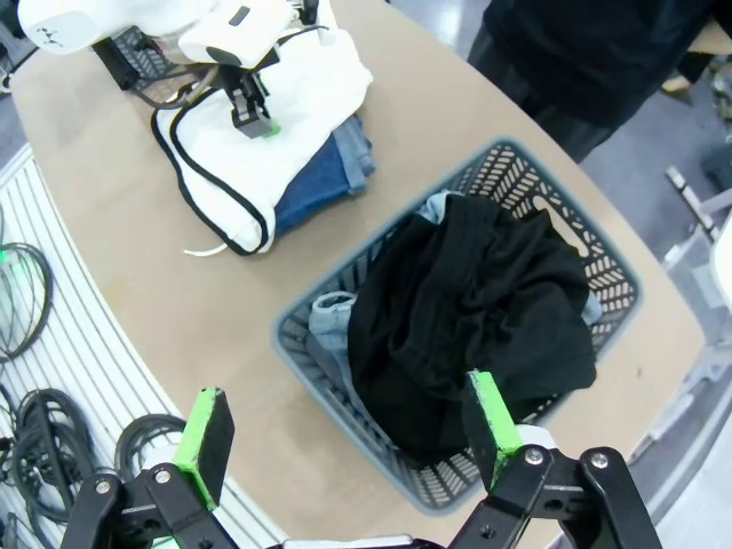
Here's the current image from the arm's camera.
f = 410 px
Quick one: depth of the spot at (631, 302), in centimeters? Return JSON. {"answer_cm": 36}
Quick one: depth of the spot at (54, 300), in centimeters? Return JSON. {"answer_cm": 59}
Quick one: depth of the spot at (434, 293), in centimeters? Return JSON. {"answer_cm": 34}
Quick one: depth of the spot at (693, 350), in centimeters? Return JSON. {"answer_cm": 47}
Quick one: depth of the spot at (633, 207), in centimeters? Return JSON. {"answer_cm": 149}
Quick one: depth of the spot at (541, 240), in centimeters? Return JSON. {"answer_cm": 36}
